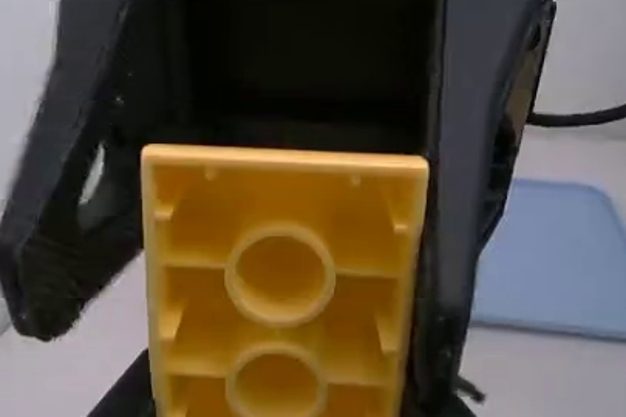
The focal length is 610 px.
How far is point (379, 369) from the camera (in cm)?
7.3
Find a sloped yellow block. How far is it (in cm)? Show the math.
Location: (282, 250)
Edge pixels: (150, 318), (408, 330)
Apparent size = sqrt((408 - 150)^2 + (330 - 318)^2) = 258 px
Real size ≈ 3.1 cm
Depth = focal length * real size / apparent size = 610 * 3.1 / 258 = 7.3 cm
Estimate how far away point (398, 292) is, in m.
0.070
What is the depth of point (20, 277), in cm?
7.4
